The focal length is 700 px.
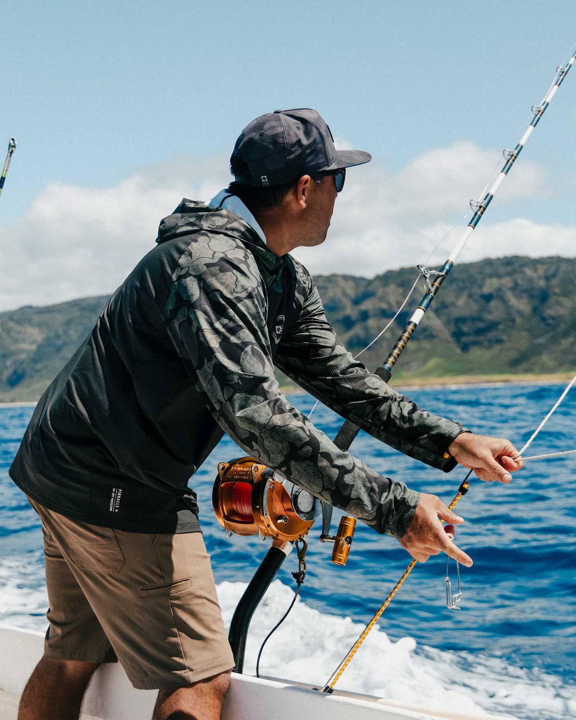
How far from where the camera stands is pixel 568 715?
144 inches

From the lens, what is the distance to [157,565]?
1.74 metres

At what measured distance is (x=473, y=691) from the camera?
158 inches

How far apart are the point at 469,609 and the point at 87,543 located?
4.22 meters

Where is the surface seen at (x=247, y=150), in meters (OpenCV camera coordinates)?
(-0.10, -0.53, 1.77)

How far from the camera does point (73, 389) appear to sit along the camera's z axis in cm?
176

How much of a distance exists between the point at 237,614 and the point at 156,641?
53cm

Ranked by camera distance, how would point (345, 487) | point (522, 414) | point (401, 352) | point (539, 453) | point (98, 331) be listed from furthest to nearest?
1. point (522, 414)
2. point (539, 453)
3. point (401, 352)
4. point (98, 331)
5. point (345, 487)

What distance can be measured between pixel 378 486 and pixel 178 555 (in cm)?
57

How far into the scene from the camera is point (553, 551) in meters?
6.50

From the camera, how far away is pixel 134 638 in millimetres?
1739

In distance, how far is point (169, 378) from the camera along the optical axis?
1.64m

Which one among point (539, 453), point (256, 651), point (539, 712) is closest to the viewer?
point (539, 712)

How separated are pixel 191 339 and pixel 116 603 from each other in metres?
0.74

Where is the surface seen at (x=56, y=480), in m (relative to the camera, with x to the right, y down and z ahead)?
(-0.58, 0.30, 1.75)

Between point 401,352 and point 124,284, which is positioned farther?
point 401,352

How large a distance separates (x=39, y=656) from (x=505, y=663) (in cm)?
297

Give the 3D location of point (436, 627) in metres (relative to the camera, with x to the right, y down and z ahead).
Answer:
(1.05, 1.89, 4.97)

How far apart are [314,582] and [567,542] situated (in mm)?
2526

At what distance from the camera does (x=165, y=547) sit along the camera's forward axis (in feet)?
5.76

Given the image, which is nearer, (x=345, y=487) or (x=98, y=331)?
(x=345, y=487)

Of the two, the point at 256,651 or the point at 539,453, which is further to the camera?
the point at 539,453

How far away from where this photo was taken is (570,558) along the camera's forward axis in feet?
20.7
